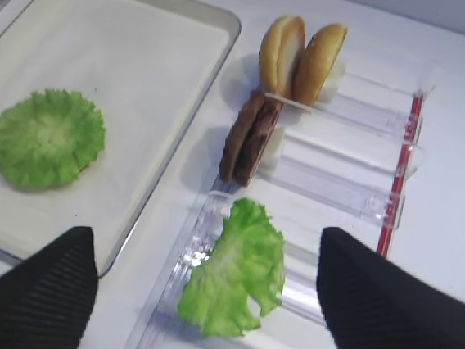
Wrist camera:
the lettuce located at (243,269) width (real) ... 65mm
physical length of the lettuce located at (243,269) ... 92mm
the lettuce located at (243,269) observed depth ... 305mm
